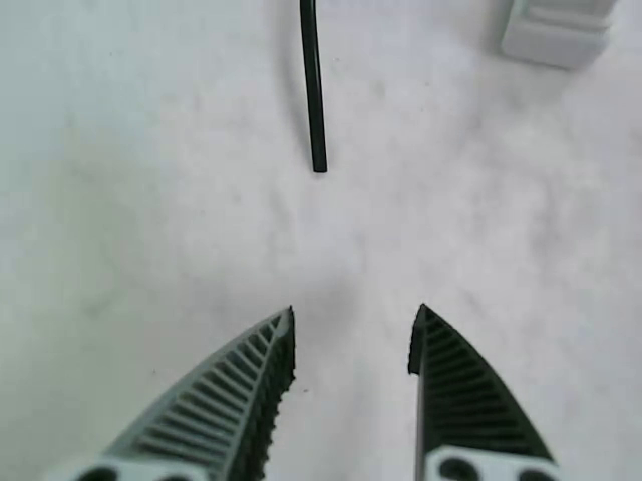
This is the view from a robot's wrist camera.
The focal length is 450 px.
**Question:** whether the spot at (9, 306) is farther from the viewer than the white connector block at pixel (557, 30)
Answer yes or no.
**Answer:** yes

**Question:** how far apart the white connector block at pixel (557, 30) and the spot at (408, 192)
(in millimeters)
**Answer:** It's about 63 millimeters.

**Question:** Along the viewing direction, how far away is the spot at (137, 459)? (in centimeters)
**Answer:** 7.7 centimeters from the camera.

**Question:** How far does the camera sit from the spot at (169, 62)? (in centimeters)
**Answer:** Around 17.4 centimeters.

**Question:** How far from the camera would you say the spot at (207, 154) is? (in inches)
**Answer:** That's 6.7 inches.

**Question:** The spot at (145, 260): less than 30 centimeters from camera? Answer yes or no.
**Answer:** yes

